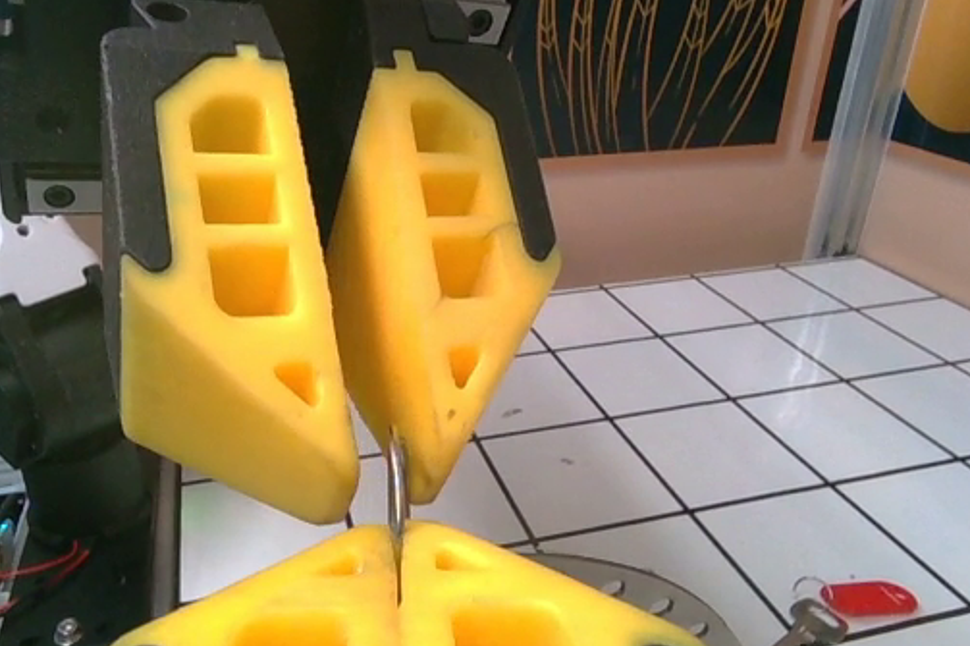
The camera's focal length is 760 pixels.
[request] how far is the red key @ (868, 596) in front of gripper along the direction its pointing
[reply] Approx. 21.2 cm
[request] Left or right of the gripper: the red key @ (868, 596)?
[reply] Right
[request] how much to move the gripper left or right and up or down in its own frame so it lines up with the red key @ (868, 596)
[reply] Right by 25.0 cm, down by 24.7 cm
